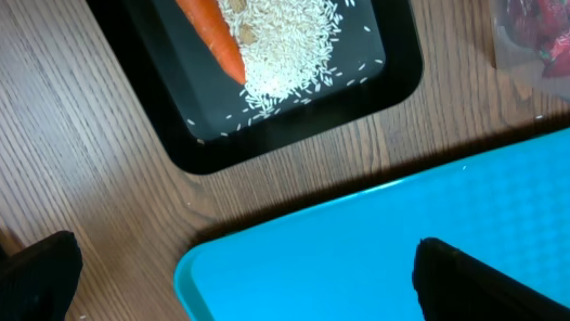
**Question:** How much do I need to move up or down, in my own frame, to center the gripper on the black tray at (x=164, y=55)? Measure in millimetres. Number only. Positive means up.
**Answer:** 3

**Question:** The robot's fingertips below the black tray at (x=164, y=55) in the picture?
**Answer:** yes

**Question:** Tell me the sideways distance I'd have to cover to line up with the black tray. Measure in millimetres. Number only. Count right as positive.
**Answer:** -64

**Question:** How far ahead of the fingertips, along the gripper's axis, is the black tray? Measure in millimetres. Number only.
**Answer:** 192

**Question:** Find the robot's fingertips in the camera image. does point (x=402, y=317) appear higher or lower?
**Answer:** lower

